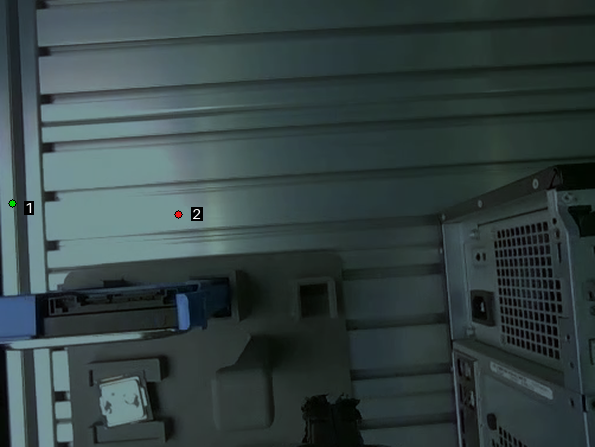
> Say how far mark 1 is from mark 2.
132mm
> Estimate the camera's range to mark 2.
374mm
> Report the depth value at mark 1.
372mm
